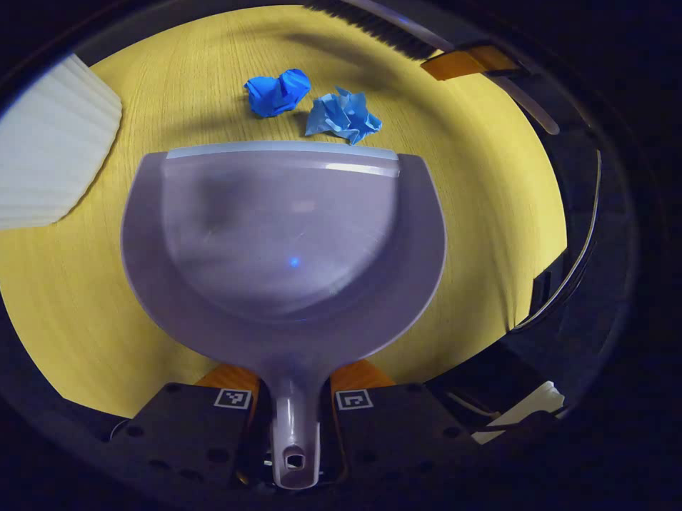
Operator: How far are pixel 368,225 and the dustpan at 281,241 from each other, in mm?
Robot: Around 66 millimeters, point to point.
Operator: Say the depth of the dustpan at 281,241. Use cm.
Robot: Its depth is about 15.4 centimeters.
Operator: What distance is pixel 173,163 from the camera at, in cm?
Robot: Estimated at 12.3 centimeters.
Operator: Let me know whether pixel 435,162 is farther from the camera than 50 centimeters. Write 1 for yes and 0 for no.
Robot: 0
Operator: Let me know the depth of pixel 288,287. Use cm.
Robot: About 15.4 centimeters.
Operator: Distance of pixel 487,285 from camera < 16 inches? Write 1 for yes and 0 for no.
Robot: 1
